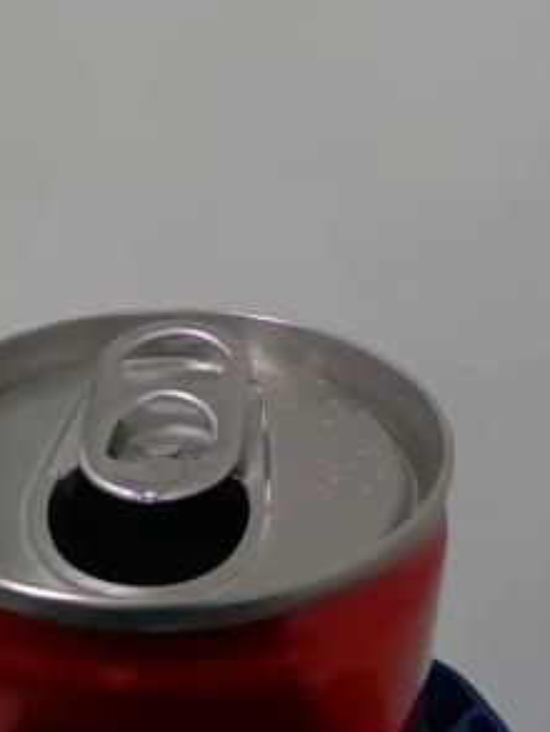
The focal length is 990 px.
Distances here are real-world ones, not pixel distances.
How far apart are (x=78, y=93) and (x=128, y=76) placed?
3.5 cm

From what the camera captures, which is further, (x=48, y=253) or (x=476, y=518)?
(x=48, y=253)

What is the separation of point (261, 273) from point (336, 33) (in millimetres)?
82

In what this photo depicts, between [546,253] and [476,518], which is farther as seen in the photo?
[476,518]

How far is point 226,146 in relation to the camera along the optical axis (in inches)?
13.07

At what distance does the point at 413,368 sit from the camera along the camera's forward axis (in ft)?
0.966

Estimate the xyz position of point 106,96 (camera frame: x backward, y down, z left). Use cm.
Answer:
(-37.4, -10.5, 6.5)

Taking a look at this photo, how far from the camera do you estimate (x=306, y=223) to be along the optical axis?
1.028ft

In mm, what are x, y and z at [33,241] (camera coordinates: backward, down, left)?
(-435, -57, 109)

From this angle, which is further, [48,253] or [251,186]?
[48,253]

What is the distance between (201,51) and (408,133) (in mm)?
92

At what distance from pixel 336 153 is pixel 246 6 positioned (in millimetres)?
59

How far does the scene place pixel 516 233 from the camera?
0.857ft

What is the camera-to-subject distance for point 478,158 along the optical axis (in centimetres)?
26.5

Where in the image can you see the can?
[166,665]

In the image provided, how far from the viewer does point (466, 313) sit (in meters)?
0.277

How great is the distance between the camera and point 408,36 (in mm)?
272

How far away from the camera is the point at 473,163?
26.5cm
